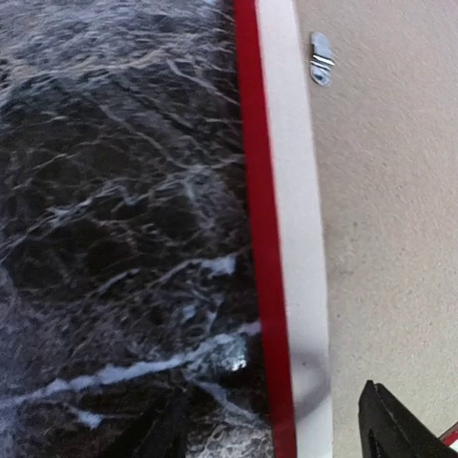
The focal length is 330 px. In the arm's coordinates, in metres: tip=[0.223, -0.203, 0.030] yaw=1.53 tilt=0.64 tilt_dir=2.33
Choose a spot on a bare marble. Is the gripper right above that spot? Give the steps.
Bare marble: at (113, 291)
Spot straight below the gripper: (248, 381)
Offset right in the picture ≈ -0.045 m
Offset up in the picture ≈ 0.036 m
Picture right, in the arm's axes = (cos(yaw), sin(yaw)) = (cos(1.53), sin(1.53)) = (0.041, 0.999)
Picture up, in the arm's axes = (-sin(yaw), cos(yaw)) = (-0.999, 0.041)
Move = offset right × picture right + offset up × picture up = -0.045 × (0.041, 0.999) + 0.036 × (-0.999, 0.041) = (-0.038, -0.043) m
Goal = tip + move = (0.223, -0.203) + (-0.038, -0.043) = (0.185, -0.246) m
Length of the move = √((-0.038)² + (-0.043)²) = 0.057 m
Lined up (within 0.02 m)? 0.057 ≥ 0.02, so no
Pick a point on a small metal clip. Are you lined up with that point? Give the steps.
Small metal clip: at (322, 61)
Spot straight below the gripper: (248, 381)
Offset right in the picture ≈ 0.032 m
Offset up in the picture ≈ 0.123 m
Picture right, in the arm's axes = (cos(yaw), sin(yaw)) = (cos(1.53), sin(1.53)) = (0.041, 0.999)
Picture up, in the arm's axes = (-sin(yaw), cos(yaw)) = (-0.999, 0.041)
Move = offset right × picture right + offset up × picture up = 0.032 × (0.041, 0.999) + 0.123 × (-0.999, 0.041) = (-0.122, 0.037) m
Goal = tip + move = (0.223, -0.203) + (-0.122, 0.037) = (0.101, -0.166) m
Length of the move = √((-0.122)² + 0.037²) = 0.127 m
Lined up (within 0.02 m)? 0.127 ≥ 0.02, so no
